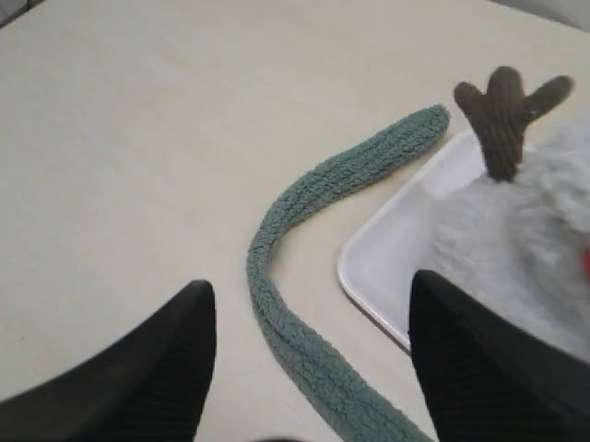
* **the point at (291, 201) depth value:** 357 mm
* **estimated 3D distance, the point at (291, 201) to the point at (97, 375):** 288 mm
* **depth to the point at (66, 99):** 486 mm
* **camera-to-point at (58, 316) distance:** 348 mm
